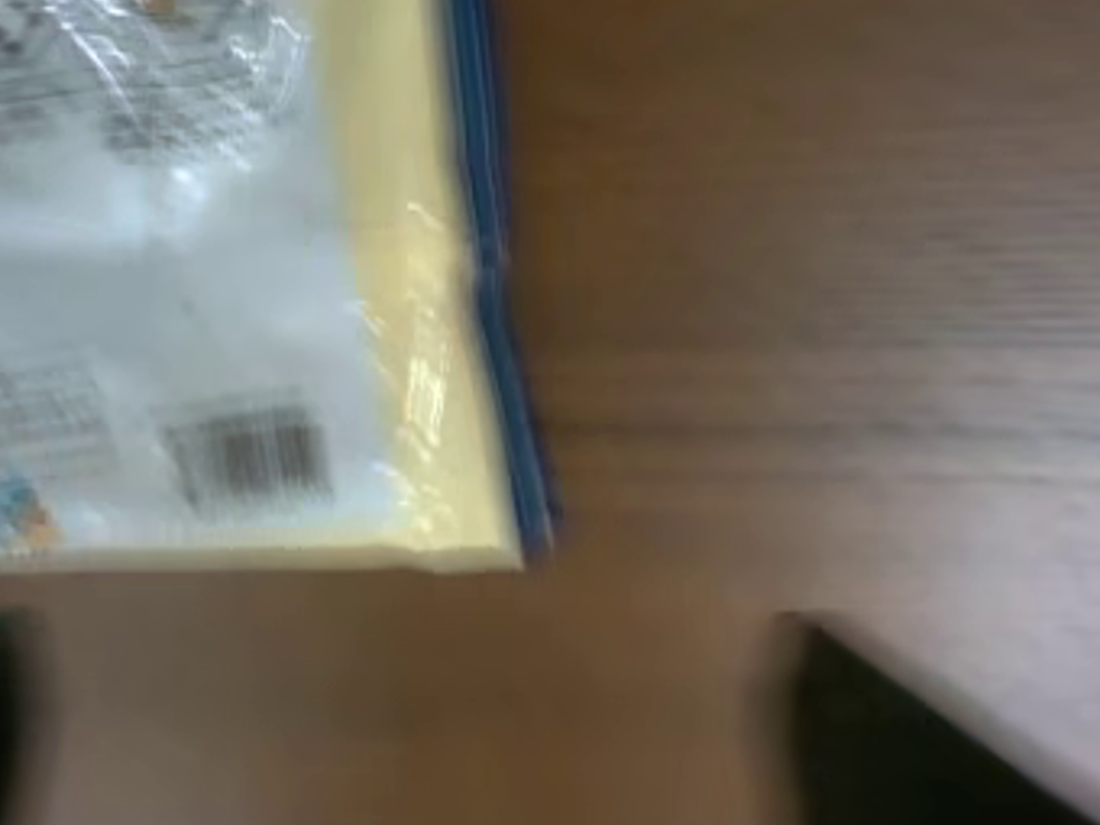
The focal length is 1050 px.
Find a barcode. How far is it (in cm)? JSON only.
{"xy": [247, 454], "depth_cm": 17.1}
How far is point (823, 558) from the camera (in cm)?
19.8
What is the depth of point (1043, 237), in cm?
17.0
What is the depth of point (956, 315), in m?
0.177
